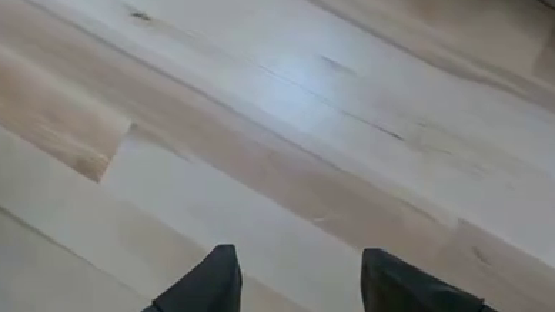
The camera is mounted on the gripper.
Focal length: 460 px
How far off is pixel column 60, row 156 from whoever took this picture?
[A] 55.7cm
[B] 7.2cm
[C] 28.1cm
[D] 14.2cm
[C]
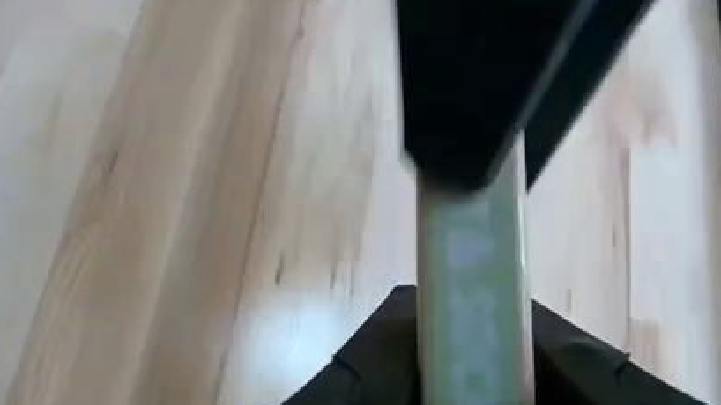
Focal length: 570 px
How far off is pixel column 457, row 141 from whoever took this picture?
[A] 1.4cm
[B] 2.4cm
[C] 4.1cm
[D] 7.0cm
[D]
